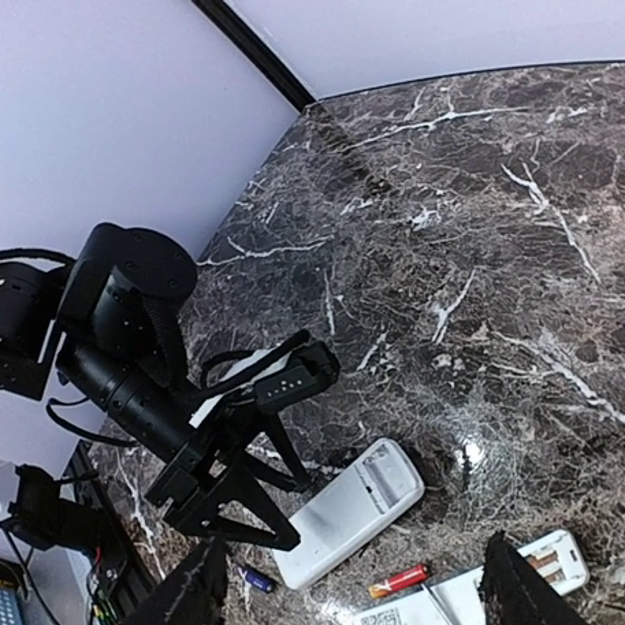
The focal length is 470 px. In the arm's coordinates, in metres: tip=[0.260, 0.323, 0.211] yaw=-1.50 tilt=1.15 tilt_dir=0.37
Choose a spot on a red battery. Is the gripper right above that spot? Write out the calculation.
Red battery: pixel (413, 575)
Where the gripper would land: (546, 584)
Error right in the picture ~ -0.084 m
Error up in the picture ~ 0.017 m
Picture right, in the arm's axes = (cos(yaw), sin(yaw)) = (cos(-1.50), sin(-1.50)) = (0.071, -0.997)
Picture up, in the arm's axes = (-sin(yaw), cos(yaw)) = (0.997, 0.071)
Move = error right * picture right + error up * picture up = -0.084 * (0.071, -0.997) + 0.017 * (0.997, 0.071) = (0.011, 0.085) m
New position = tip + move = (0.260, 0.323) + (0.011, 0.085) = (0.271, 0.408) m
Length of the move = sqrt(0.011**2 + 0.085**2) = 0.086 m
Lined up (within 0.02 m)? 0.086 >= 0.02, so no
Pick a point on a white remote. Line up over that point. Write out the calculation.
White remote: pixel (380, 486)
Where the gripper would land: (546, 584)
Error right in the picture ~ -0.102 m
Error up in the picture ~ 0.081 m
Picture right, in the arm's axes = (cos(yaw), sin(yaw)) = (cos(-1.50), sin(-1.50)) = (0.071, -0.997)
Picture up, in the arm's axes = (-sin(yaw), cos(yaw)) = (0.997, 0.071)
Move = error right * picture right + error up * picture up = -0.102 * (0.071, -0.997) + 0.081 * (0.997, 0.071) = (0.074, 0.107) m
New position = tip + move = (0.260, 0.323) + (0.074, 0.107) = (0.334, 0.430) m
Length of the move = sqrt(0.074**2 + 0.107**2) = 0.130 m
Lined up already (within 0.02 m)? 0.130 >= 0.02, so no
